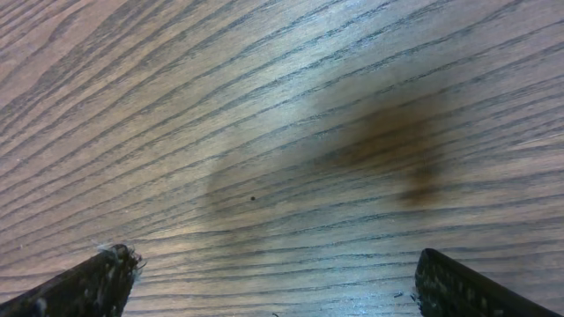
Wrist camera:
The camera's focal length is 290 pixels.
Estimate the distance from the camera to the spot at column 239, row 199.
a: 338 mm b: 218 mm c: 140 mm
Answer: c
Guess how far the spot at column 441, row 250 is from the lens.
a: 121 mm b: 79 mm
Answer: a
Looking at this photo, what's the depth of the spot at column 58, row 138?
a: 80 mm b: 40 mm c: 162 mm d: 326 mm
Answer: c
